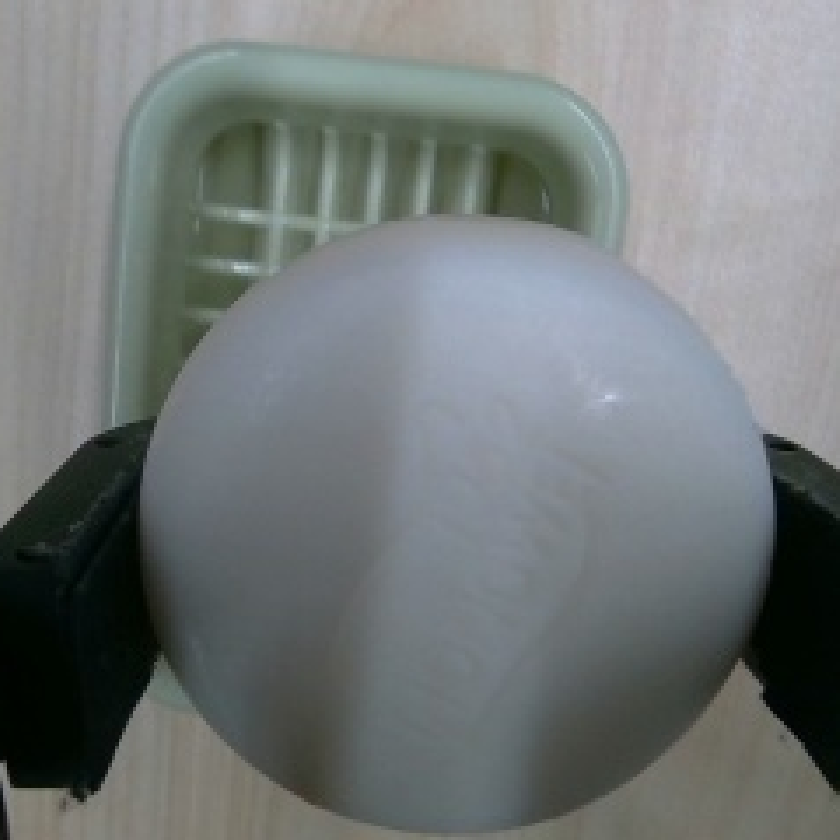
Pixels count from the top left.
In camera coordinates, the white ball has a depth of 69mm.
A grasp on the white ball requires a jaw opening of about 62mm.
